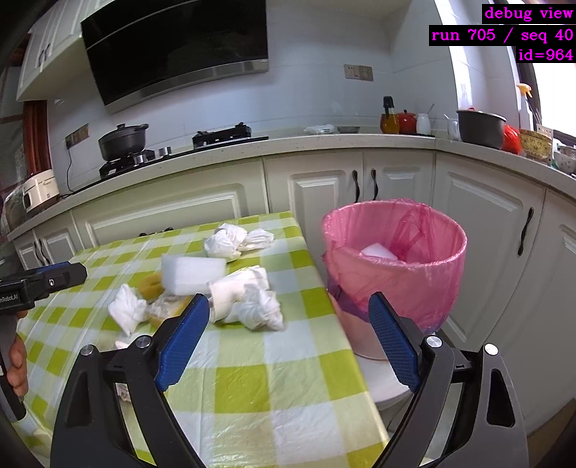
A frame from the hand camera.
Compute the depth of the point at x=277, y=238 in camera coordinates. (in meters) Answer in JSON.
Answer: {"result_m": 0.477}
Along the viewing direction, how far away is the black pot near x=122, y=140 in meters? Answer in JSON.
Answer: {"result_m": 0.644}
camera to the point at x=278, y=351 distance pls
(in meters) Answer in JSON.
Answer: {"result_m": 0.227}
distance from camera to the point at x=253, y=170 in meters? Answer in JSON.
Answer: {"result_m": 0.585}
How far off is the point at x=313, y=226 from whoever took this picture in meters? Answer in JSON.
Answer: {"result_m": 0.689}
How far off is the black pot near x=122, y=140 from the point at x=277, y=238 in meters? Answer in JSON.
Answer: {"result_m": 0.772}
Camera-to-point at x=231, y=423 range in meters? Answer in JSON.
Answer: {"result_m": 0.147}
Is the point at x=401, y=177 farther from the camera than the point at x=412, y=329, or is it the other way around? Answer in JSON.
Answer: {"result": "point at x=401, y=177"}
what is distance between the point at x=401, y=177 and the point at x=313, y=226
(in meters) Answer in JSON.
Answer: {"result_m": 0.345}
